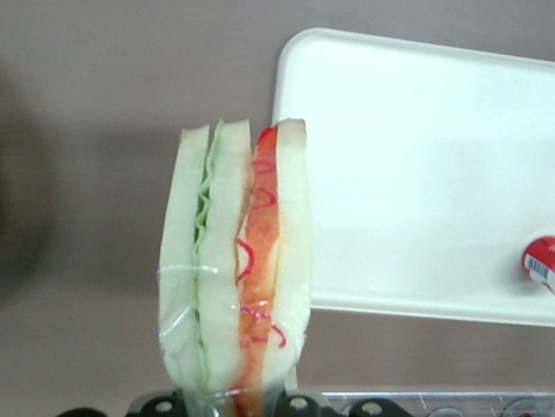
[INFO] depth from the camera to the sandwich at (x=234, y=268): 0.13 m.
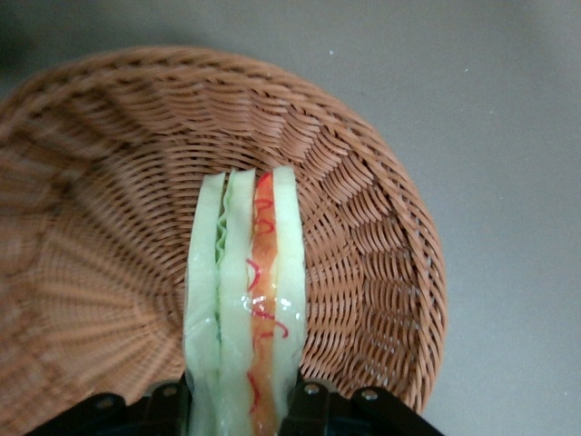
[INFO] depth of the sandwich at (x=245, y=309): 0.13 m.
